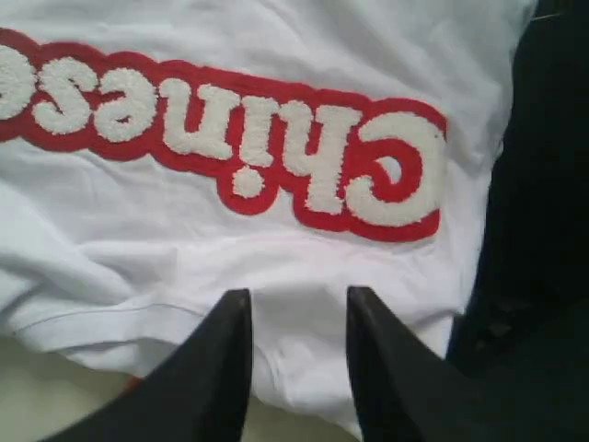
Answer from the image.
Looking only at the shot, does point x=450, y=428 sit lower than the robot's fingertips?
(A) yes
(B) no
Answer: (A) yes
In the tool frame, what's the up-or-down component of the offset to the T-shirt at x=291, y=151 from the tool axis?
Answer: Up 4 mm.
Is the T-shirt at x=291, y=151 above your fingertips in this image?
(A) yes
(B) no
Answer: (A) yes
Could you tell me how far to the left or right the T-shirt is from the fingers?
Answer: Left 3 mm.
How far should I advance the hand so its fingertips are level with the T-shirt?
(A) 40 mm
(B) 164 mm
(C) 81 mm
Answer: (B) 164 mm
